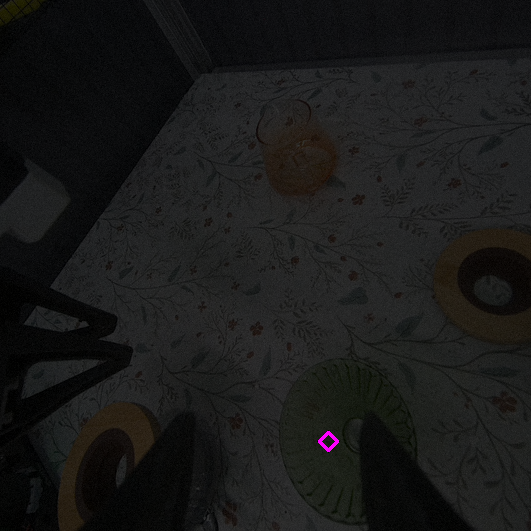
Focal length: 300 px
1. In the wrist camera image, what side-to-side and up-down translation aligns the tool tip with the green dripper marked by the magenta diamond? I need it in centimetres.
right: 4.6 centimeters and down: 15.6 centimeters
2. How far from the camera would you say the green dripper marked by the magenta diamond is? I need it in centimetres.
~25.3 centimeters
